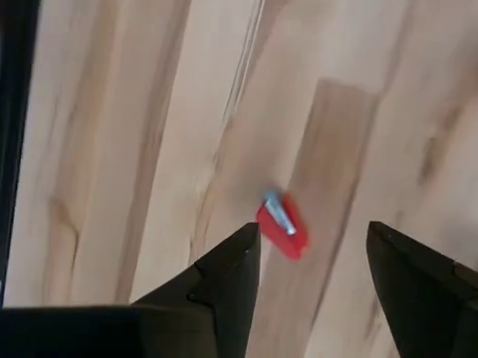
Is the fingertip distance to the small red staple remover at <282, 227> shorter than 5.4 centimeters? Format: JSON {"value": false}
